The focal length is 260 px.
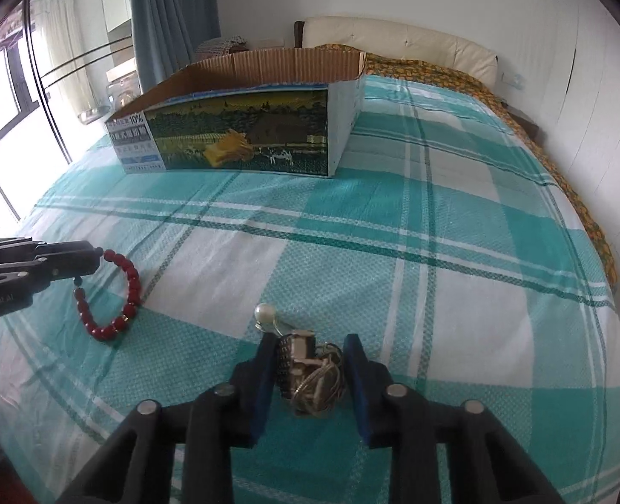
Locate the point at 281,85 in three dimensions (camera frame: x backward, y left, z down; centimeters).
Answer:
(-16.5, 2.1, -12.3)

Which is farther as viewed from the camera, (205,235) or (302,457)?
(205,235)

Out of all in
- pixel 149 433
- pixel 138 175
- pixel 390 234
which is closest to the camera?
pixel 149 433

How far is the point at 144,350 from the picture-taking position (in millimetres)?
126

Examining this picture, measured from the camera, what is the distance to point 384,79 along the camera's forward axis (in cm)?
51.8

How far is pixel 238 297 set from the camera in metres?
0.150

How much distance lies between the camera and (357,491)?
0.078 m

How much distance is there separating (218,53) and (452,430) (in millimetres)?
2542

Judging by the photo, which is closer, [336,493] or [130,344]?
[336,493]

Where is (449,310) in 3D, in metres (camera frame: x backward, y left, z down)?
(-0.137, -0.083, 0.034)

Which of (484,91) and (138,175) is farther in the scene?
(484,91)

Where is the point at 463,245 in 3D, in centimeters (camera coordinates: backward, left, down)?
(-17.0, -11.4, -0.7)

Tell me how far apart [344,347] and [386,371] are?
2.5 cm

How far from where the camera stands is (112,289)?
0.511ft

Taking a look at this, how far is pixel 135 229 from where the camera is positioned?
0.648 feet

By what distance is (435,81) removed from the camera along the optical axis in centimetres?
148.2

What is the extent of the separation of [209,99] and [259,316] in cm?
17.9

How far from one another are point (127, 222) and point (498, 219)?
343 mm

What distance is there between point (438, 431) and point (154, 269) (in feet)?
0.631

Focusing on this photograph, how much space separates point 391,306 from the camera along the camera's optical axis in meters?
0.142

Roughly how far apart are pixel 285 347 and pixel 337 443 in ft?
0.173

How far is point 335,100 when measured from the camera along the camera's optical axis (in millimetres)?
173

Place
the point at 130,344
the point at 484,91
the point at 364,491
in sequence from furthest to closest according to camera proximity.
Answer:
the point at 484,91, the point at 130,344, the point at 364,491
